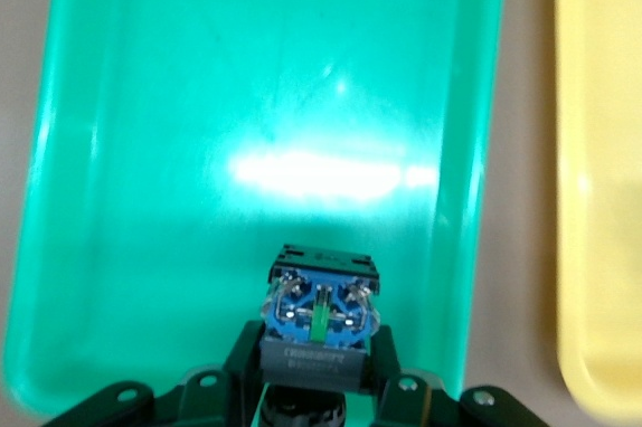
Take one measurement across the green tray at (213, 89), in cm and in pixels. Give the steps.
True size ≈ 24.7 cm
Opposite edges: (34, 144), (481, 189)
Apparent size = √((481 − 34)² + (189 − 144)²) = 449 px
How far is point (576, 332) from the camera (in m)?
0.245
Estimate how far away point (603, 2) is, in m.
0.276
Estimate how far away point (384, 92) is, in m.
0.268
